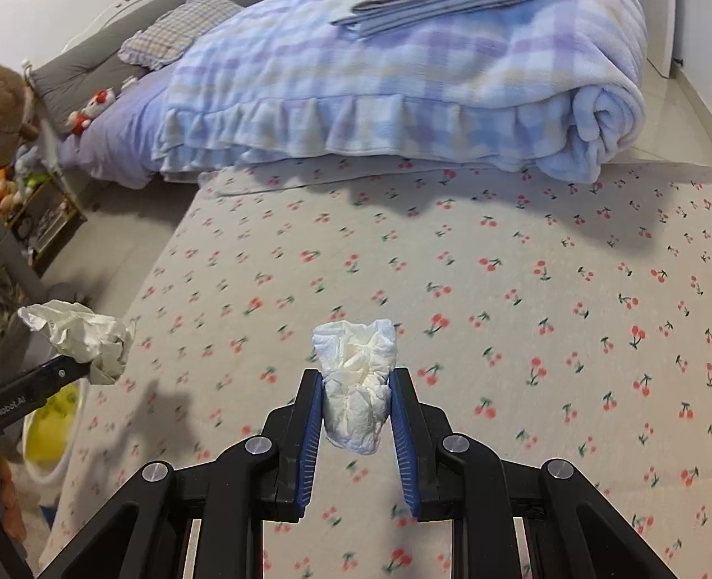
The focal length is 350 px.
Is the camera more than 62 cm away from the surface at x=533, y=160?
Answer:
no
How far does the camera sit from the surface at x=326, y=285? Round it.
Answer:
about 28 cm
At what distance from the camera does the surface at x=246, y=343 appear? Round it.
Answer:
about 27 cm
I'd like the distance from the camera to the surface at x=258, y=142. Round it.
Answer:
about 34 cm
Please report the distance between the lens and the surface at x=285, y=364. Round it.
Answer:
about 25 cm
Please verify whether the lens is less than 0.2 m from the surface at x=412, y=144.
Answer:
no
